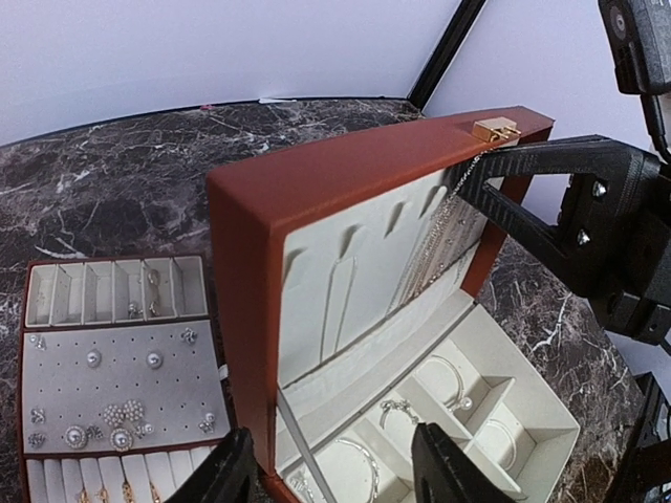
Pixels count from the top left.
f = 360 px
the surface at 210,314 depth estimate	26.5 centimetres
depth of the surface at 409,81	67.4 centimetres
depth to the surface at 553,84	49.2 centimetres
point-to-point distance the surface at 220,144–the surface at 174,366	27.9 centimetres
